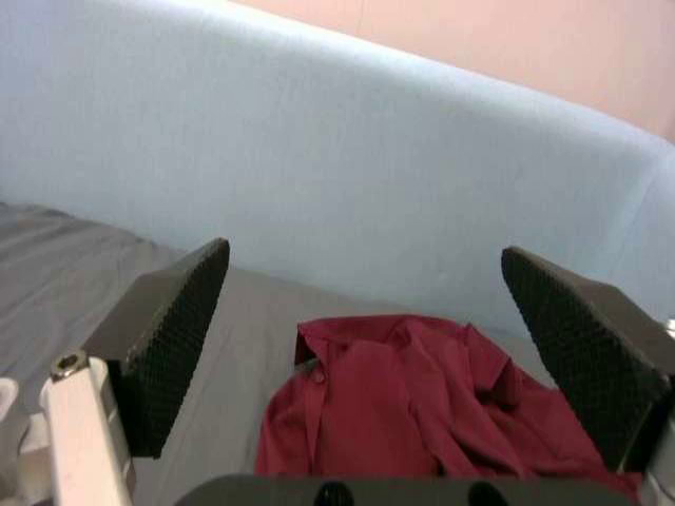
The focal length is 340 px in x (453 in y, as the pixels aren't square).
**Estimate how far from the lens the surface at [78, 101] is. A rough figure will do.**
~63 cm

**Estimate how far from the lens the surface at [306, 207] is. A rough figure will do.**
~70 cm

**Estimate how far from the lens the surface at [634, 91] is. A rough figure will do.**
~74 cm

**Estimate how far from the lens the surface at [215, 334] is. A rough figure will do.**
~48 cm

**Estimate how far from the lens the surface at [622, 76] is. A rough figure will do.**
~73 cm

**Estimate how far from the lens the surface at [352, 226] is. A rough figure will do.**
~71 cm

